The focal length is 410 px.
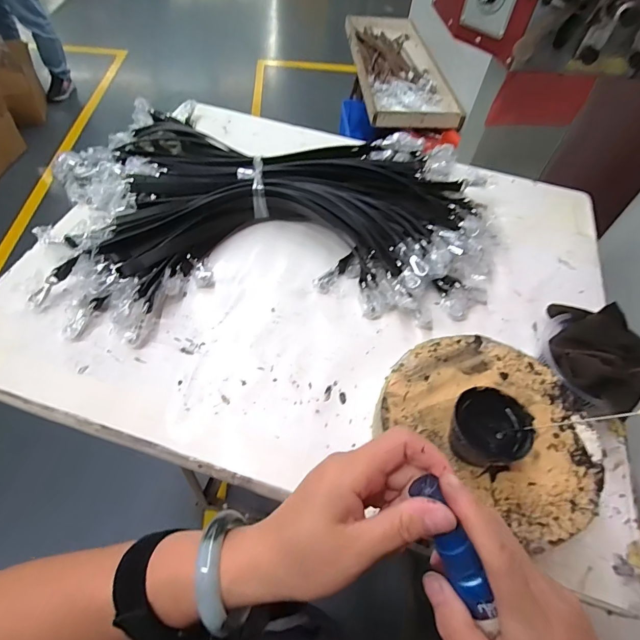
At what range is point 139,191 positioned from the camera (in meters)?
0.563

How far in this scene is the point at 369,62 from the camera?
1947 mm

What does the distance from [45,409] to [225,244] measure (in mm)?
285

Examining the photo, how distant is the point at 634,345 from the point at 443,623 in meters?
0.360

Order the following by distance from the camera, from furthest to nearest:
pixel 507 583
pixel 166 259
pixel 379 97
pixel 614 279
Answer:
pixel 379 97, pixel 614 279, pixel 166 259, pixel 507 583

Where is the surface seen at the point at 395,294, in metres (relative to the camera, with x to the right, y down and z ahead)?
(0.091, -0.031, 0.496)

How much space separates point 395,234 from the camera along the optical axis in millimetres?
518

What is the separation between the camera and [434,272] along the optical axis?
1.631ft

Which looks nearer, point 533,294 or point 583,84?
point 533,294

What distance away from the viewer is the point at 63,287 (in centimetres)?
49.1

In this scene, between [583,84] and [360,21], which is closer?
[583,84]

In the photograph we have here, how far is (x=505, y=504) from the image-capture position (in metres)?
0.342

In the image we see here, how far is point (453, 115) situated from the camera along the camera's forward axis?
5.324 feet

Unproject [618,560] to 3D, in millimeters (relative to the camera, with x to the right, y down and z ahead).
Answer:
(266, 214, 368)

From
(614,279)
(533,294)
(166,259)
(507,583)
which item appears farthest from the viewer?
(614,279)

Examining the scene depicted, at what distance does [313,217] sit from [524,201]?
0.349m

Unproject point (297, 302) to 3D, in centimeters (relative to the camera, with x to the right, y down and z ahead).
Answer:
(-2.9, -2.2, 51.3)

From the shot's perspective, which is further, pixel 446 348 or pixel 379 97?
pixel 379 97

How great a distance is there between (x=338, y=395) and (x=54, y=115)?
262.5cm

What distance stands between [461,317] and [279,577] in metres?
0.384

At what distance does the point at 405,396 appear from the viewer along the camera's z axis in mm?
391

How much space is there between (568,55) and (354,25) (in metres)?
1.945

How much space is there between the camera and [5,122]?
6.054 feet
